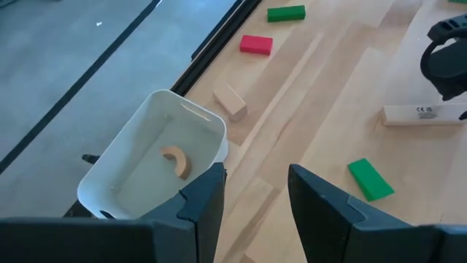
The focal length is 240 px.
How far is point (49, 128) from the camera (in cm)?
146.6
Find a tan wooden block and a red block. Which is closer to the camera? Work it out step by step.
Tan wooden block: pixel (228, 98), depth ≈ 40.4 cm
Red block: pixel (257, 44), depth ≈ 45.8 cm
Depths: 40.4 < 45.8
Answer: tan wooden block
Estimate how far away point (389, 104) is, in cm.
39.4
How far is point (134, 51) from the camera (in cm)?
163.5
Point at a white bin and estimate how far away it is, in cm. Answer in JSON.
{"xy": [130, 182], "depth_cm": 39.6}
